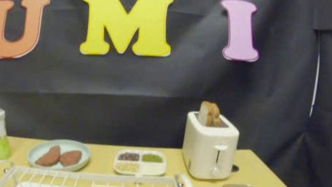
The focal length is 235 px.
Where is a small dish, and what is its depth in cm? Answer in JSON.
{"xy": [59, 155], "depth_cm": 69.5}
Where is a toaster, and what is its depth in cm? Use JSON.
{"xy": [209, 145], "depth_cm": 60.5}
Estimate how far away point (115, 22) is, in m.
0.806
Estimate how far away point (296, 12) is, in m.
0.788
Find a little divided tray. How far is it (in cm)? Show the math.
Location: (140, 162)
Opposite edges: (113, 161), (165, 164)
Size in the image = sqrt((165 - 113)**2 + (164 - 161)**2) = 52 px
Real size ~ 15.8 cm
Distance from the camera = focal length * real size / size in the image = 235 * 15.8 / 52 = 71.4 cm
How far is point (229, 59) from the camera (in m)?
0.859
